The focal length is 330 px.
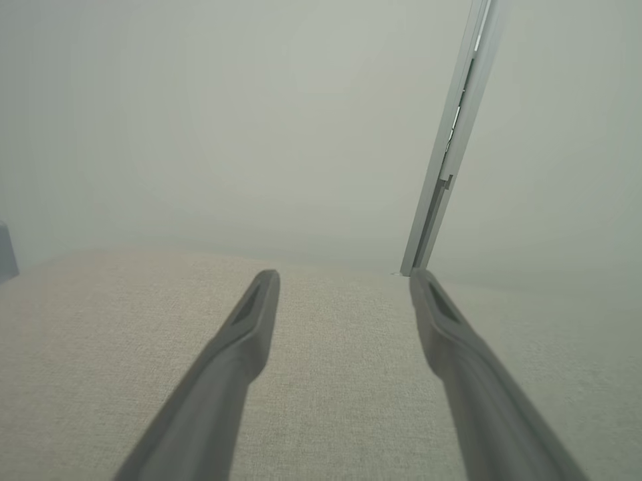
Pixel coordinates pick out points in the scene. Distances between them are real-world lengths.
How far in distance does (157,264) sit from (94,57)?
41.0 cm

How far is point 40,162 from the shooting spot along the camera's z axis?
0.669 m

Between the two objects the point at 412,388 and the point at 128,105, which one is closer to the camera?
the point at 412,388

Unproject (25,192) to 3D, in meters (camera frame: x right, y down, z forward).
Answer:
(-0.607, -0.100, 0.704)

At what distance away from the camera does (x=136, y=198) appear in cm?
71.9

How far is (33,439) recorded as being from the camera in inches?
8.69

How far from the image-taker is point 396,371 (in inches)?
12.05

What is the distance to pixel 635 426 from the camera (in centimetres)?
27.3

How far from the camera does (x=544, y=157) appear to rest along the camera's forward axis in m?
0.687

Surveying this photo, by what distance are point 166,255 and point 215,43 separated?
384 mm

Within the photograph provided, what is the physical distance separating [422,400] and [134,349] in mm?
253

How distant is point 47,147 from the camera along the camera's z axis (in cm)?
65.4

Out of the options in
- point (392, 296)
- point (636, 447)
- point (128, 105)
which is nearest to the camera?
point (636, 447)

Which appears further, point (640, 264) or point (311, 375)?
point (640, 264)

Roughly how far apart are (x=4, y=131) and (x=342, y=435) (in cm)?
80.5

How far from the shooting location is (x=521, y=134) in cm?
67.1

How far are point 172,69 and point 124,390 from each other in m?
0.553

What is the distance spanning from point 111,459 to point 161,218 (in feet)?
1.957

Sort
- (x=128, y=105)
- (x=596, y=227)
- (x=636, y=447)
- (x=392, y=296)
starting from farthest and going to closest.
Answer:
(x=596, y=227), (x=128, y=105), (x=392, y=296), (x=636, y=447)

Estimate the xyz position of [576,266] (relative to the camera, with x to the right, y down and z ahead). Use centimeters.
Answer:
(65.3, 6.9, 78.8)

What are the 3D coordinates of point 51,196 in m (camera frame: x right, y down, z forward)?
(-0.558, -0.091, 0.712)

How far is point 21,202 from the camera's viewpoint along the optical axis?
2.351 feet
